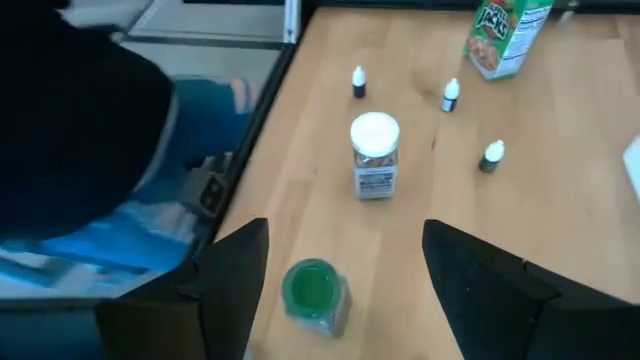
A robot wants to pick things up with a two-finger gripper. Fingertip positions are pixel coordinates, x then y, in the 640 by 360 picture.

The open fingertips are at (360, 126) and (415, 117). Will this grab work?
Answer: No

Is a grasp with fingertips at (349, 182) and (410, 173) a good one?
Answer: No

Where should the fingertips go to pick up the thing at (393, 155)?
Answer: [[342, 150], [408, 149]]

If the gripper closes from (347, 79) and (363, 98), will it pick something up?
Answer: Yes

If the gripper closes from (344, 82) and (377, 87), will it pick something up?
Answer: Yes

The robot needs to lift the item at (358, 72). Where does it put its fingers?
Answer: [[342, 86], [377, 86]]

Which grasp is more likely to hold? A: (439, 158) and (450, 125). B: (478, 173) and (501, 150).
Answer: B

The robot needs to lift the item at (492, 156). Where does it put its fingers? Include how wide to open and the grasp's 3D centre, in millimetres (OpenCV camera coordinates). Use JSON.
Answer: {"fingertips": [[473, 167], [504, 154]], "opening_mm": 41, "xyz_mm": [196, -20, 370]}

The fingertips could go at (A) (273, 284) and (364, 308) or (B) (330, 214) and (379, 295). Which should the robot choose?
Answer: A

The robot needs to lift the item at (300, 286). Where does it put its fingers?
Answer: [[281, 324], [349, 271]]

